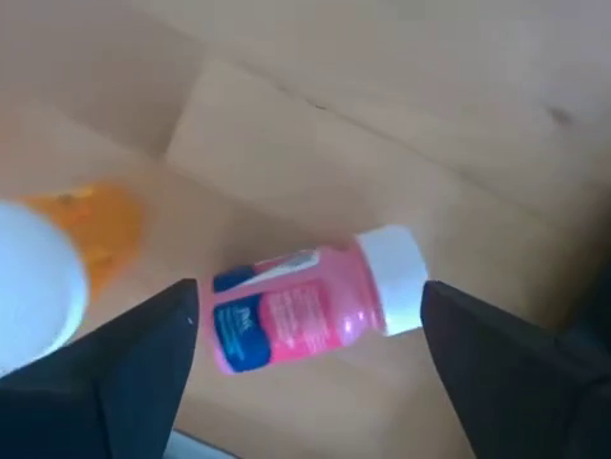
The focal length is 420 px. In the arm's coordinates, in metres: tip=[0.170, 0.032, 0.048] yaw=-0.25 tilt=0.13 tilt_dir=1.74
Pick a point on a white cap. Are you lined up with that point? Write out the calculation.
White cap: pixel (393, 278)
Where the gripper would land: (311, 267)
Gap right in the image ~ 0.026 m
Gap up in the image ~ -0.002 m
Image right, in the arm's axes = (cos(yaw), sin(yaw)) = (cos(-0.25), sin(-0.25)) = (0.969, -0.247)
Image up, in the arm's axes = (-sin(yaw), cos(yaw)) = (0.247, 0.969)
Move = gap right * image right + gap up * image up = 0.026 * (0.969, -0.247) + (-0.002) * (0.247, 0.969) = (0.025, -0.008) m
New position = tip + move = (0.170, 0.032) + (0.025, -0.008) = (0.195, 0.024) m
Length of the move = sqrt(0.025**2 + (-0.008)**2) = 0.026 m
Lined up (within 0.02 m)? 0.026 >= 0.02, so no
